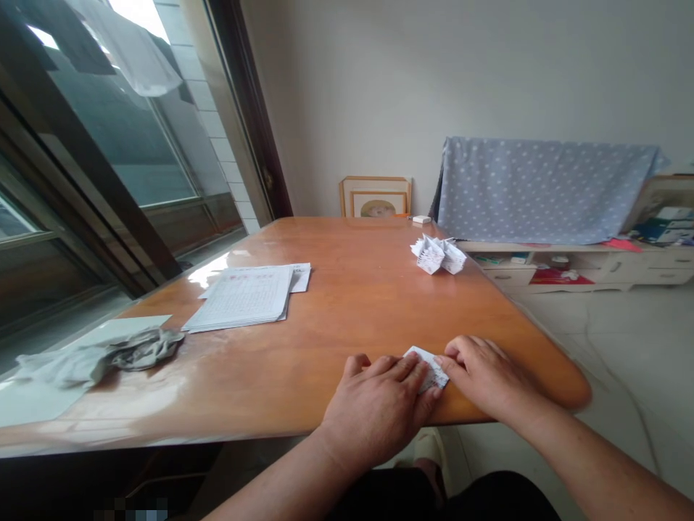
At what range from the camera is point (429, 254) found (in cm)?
56.7

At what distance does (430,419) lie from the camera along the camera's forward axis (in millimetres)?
248

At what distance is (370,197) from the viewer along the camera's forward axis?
1.729 meters

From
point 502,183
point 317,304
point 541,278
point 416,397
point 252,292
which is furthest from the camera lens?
point 541,278

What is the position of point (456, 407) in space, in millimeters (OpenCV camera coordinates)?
(135, 244, 259)

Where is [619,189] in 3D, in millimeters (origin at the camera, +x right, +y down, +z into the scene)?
(1756, -620, 1194)

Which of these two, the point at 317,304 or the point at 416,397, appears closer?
the point at 416,397

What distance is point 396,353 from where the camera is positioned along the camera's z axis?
0.358 metres

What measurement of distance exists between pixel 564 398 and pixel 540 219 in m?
1.682

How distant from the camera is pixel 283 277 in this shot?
1.995ft

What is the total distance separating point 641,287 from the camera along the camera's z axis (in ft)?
5.039

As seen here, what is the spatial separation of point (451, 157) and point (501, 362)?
4.570ft

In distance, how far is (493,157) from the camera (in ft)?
3.940

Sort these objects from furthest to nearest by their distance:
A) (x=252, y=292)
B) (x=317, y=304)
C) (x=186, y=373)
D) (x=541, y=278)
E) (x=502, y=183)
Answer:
(x=541, y=278), (x=502, y=183), (x=252, y=292), (x=317, y=304), (x=186, y=373)

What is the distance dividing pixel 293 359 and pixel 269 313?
14.2 cm

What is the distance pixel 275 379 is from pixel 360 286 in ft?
0.953

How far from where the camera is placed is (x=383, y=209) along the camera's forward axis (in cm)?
164.6

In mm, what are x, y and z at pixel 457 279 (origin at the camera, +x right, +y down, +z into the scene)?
(293, 66, 567)

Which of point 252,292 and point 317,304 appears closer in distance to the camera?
point 317,304

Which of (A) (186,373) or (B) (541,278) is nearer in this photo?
(A) (186,373)

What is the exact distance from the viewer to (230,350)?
0.416 m

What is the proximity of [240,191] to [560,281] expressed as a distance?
2477 millimetres

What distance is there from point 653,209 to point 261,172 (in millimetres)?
2895
